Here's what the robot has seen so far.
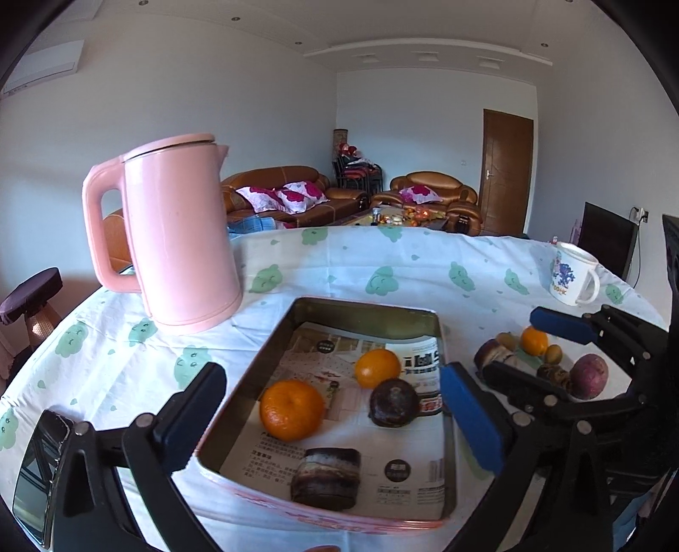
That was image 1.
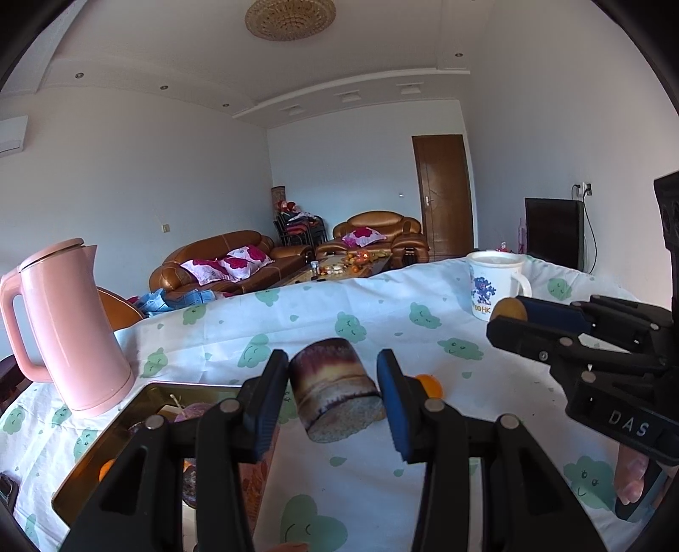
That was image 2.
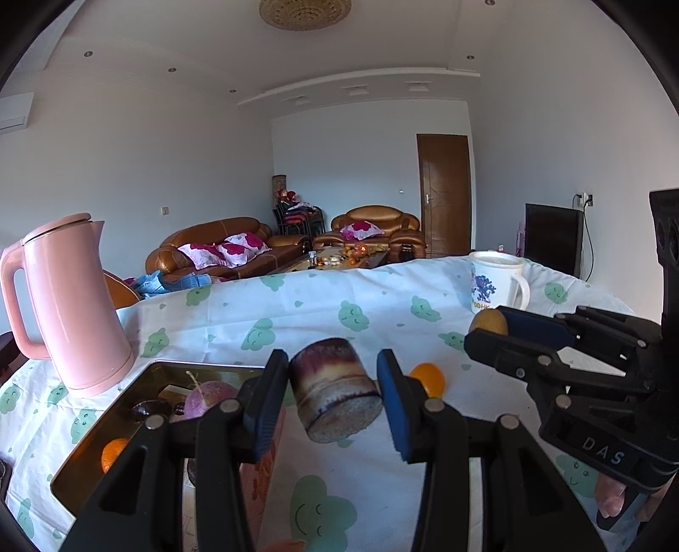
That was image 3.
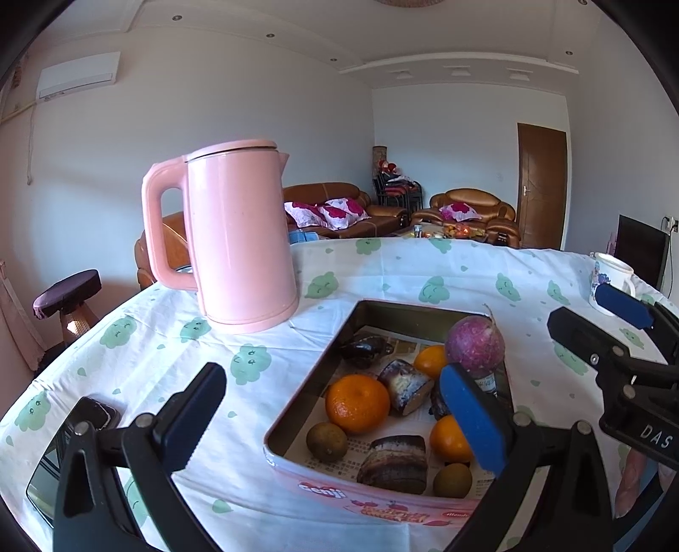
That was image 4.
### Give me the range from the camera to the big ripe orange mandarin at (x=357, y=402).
approx. 16.3 centimetres

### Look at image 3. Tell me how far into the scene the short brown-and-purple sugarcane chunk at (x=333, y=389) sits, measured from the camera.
approx. 9.5 centimetres

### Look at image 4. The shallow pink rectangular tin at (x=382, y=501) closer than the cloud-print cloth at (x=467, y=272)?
yes

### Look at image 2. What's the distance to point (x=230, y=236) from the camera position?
approx. 315.8 centimetres

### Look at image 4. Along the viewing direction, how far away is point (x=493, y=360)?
approx. 16.2 centimetres

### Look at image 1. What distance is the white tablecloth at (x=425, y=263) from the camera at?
approx. 41.7 centimetres

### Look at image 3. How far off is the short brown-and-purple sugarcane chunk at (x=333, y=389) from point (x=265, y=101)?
approx. 457.1 centimetres

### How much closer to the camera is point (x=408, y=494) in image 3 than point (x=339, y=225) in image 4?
248.8 centimetres

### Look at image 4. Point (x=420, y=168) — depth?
approx. 390.2 centimetres

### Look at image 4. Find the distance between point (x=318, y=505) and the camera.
approx. 12.1 centimetres

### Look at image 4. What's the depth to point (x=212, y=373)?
approx. 9.0 centimetres

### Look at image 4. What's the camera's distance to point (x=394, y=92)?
approx. 357.3 centimetres

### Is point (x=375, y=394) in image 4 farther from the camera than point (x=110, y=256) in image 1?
no

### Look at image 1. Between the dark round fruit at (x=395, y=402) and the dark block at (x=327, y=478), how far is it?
approx. 8.1 centimetres

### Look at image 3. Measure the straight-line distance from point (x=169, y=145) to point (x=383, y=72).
approx. 293.3 centimetres

